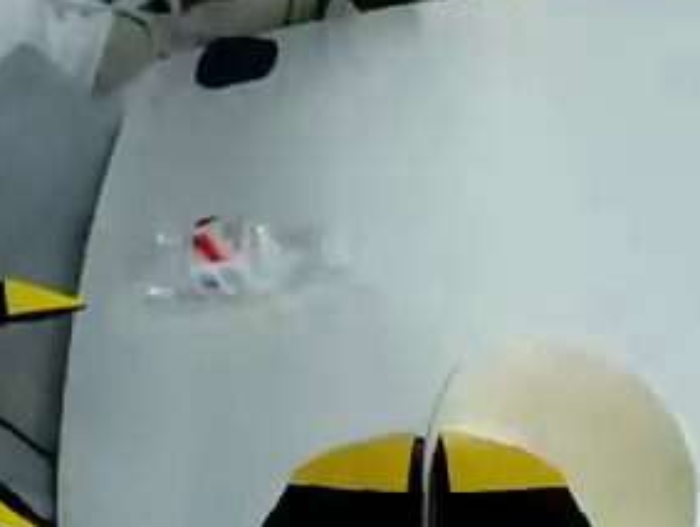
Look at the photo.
how far away is the dark mouse @ (236, 63) from the camera in this shot
No need to be exact. Tell me briefly. Somewhere near 55 cm.
how far away is pixel (139, 436) from the camera in this shot
No need to be exact. Tell me briefly. Somewhere near 36 cm.
how far away is pixel (441, 25) from the camera in this shot
No need to be exact. Tell me briefly. Somewhere near 54 cm.
how far away is pixel (377, 300) from the camera in this shot
No need to be exact. Tell me briefly. Somewhere near 38 cm.
how far away is pixel (572, 92) from the camera in this shot
No need to be exact. Tell me briefly. Somewhere near 45 cm.
how far away is pixel (87, 196) from the camera in this shot
No need to be exact. Tell me briefly. Somewhere near 50 cm.
Tell me how much more distant pixel (100, 75) is than pixel (23, 191). No need to be exact. Tell me briefly. Looks like 36 cm.
